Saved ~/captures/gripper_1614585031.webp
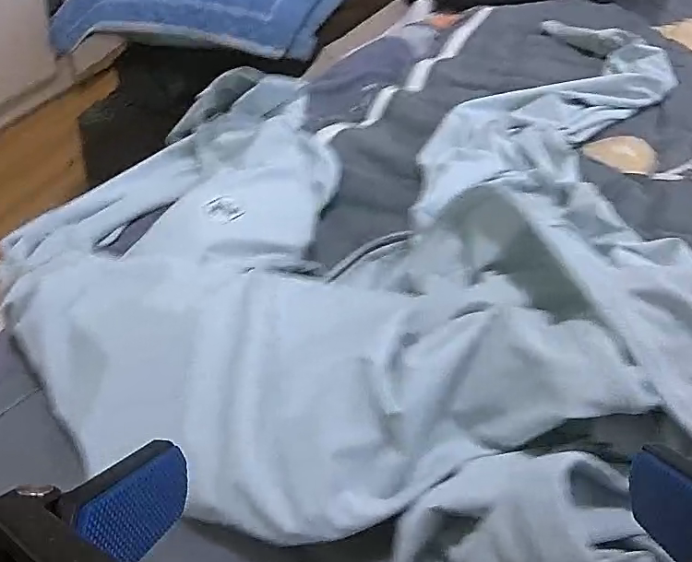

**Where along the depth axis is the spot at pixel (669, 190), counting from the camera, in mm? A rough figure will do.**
417 mm.

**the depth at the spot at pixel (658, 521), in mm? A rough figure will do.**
119 mm.

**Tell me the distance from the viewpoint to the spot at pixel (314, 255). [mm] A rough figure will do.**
380 mm.

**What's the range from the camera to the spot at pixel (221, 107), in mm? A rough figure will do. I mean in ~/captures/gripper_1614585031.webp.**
459 mm.

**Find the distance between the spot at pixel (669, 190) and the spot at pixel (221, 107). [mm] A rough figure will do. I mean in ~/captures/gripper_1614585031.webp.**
308 mm.

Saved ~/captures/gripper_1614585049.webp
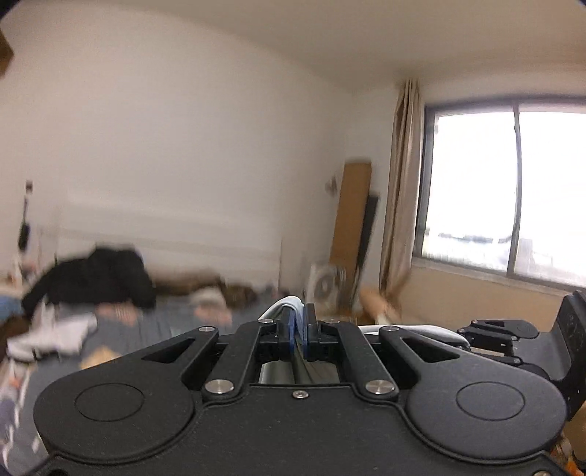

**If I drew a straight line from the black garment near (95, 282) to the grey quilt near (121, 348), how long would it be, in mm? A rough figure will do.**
533 mm.

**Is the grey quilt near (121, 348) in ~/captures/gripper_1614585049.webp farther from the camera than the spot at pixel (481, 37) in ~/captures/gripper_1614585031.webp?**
Yes.

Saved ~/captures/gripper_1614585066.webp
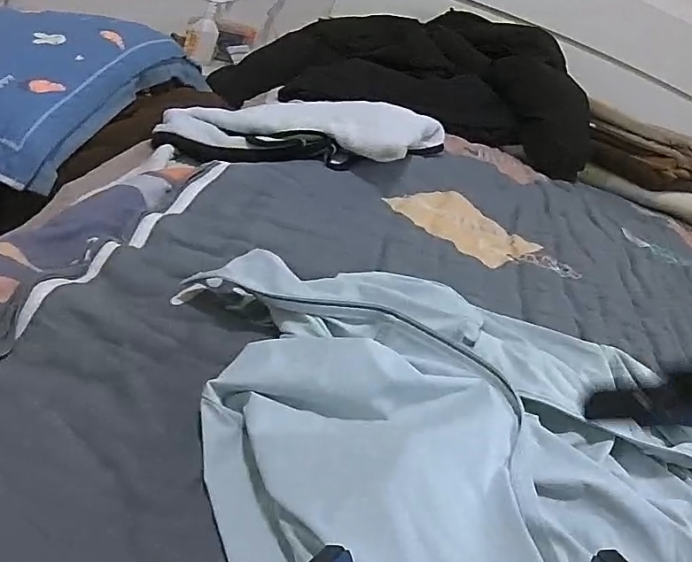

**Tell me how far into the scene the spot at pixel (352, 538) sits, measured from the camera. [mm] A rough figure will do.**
282 mm.

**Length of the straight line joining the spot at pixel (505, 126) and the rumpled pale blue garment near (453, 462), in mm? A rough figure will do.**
1142 mm.

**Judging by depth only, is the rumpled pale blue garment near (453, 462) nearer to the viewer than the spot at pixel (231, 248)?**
Yes.

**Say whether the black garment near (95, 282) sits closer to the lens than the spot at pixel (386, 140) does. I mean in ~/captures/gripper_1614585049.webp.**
Yes.

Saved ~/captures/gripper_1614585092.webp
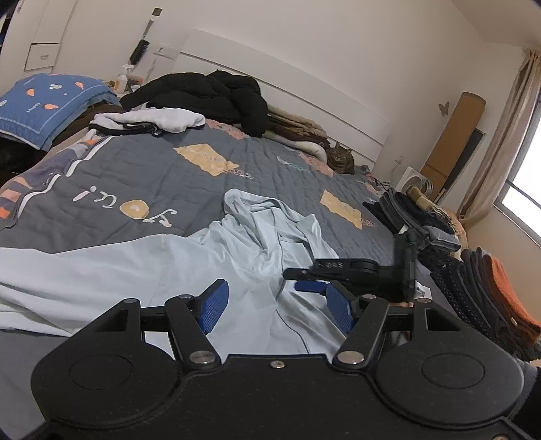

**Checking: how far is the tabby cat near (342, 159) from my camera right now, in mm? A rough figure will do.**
1533 mm.

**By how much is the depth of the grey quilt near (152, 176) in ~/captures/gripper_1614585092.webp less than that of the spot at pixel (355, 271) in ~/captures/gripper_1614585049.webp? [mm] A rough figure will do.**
1789 mm.

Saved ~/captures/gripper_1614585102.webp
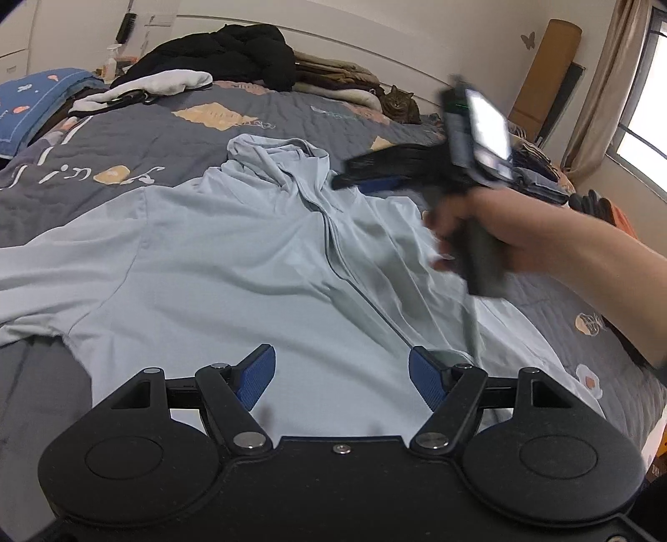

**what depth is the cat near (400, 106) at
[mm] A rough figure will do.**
1383 mm.

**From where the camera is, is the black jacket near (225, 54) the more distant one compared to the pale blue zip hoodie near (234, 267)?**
Yes.

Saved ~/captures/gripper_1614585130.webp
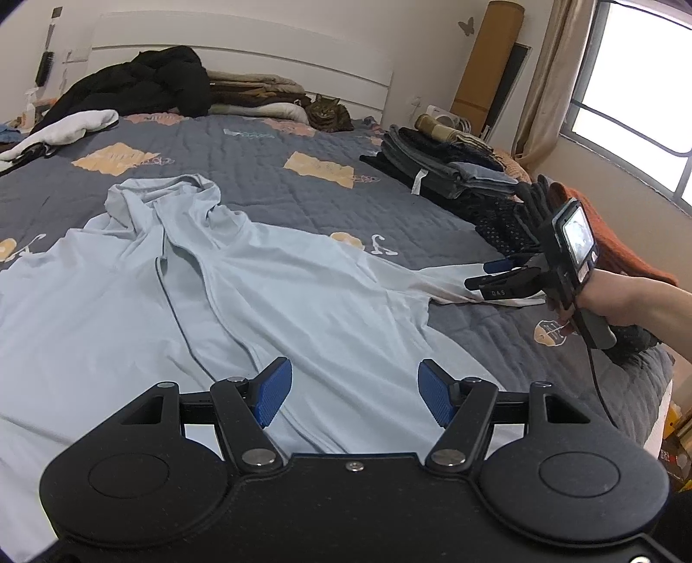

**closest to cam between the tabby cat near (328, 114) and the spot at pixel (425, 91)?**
The tabby cat near (328, 114).

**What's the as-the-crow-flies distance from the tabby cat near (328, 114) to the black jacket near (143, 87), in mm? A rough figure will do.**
844 mm.

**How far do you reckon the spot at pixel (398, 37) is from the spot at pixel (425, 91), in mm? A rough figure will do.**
438 mm.

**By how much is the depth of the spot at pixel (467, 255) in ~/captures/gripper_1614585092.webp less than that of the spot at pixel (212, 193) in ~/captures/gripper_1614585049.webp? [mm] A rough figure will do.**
1196 mm.

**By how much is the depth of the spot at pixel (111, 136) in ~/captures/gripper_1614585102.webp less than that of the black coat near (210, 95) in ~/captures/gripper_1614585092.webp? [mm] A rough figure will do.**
774 mm.

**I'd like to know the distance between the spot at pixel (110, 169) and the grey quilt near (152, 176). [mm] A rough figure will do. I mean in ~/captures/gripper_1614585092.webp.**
106 mm.

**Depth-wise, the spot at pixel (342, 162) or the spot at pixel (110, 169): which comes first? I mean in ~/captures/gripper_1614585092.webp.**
The spot at pixel (110, 169).

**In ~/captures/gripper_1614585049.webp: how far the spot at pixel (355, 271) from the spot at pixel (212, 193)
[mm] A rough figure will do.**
1347 mm.

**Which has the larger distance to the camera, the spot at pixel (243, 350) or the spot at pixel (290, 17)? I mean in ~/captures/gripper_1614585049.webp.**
The spot at pixel (290, 17).

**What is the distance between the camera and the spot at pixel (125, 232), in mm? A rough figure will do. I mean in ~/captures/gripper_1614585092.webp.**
352 mm.

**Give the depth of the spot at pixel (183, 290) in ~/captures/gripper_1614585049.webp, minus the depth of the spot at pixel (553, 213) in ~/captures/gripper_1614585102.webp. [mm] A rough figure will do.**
1331 mm.

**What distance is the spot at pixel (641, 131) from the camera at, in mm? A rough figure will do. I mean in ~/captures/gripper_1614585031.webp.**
498 mm.

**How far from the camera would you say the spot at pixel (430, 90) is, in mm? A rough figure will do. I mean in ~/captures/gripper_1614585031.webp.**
559 mm.

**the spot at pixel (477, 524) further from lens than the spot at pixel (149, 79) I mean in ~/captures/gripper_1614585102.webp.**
No.

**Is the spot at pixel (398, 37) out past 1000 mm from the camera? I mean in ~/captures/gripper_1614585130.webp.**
Yes.

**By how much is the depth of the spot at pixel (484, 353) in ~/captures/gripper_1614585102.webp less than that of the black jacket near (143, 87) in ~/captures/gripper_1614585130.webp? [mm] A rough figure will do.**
576 mm.

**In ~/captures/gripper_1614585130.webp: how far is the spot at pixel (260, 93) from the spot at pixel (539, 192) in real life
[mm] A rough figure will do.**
1186 mm.

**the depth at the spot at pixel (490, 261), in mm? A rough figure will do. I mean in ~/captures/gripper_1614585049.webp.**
1546 mm.

